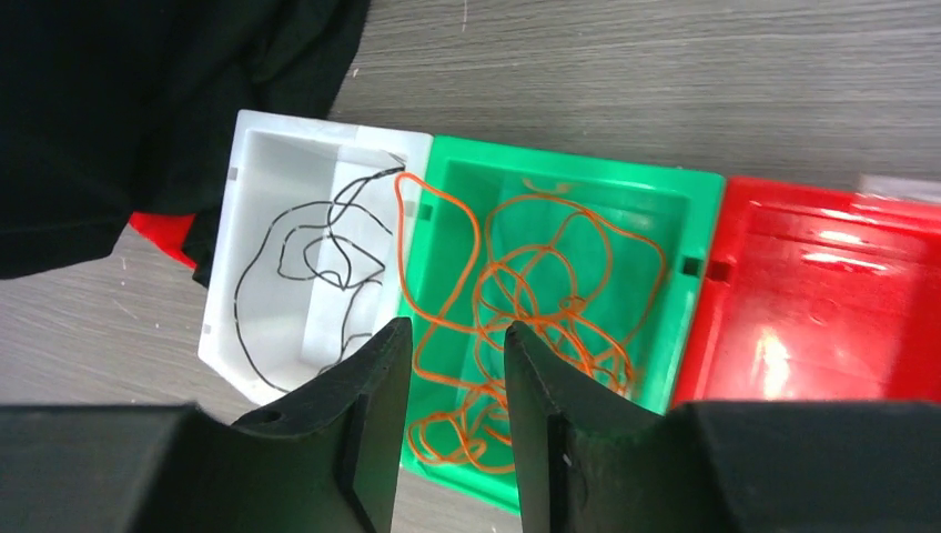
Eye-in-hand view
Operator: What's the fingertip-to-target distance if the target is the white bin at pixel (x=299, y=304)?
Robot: 20.9cm
